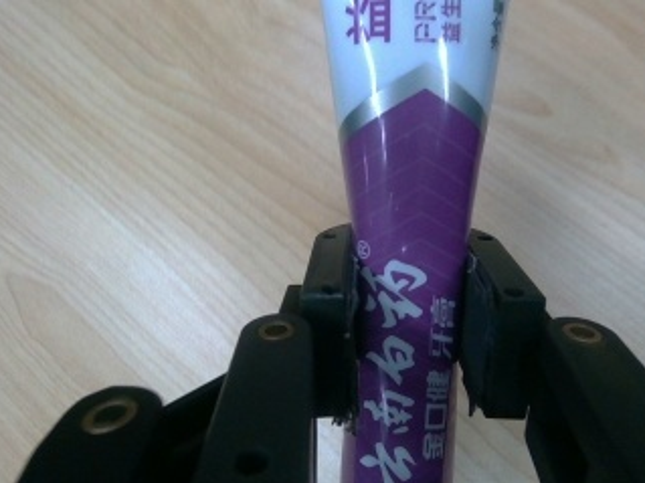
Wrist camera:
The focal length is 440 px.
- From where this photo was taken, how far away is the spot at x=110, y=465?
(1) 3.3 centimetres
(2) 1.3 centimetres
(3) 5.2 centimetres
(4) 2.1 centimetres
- (3)
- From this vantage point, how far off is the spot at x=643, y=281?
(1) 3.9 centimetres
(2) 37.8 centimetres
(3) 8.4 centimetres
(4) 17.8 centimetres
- (4)
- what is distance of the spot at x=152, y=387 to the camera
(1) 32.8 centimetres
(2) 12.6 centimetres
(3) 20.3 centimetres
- (3)
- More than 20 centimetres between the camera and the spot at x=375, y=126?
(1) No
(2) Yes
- (1)
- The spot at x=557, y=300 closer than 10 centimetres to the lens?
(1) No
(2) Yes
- (1)
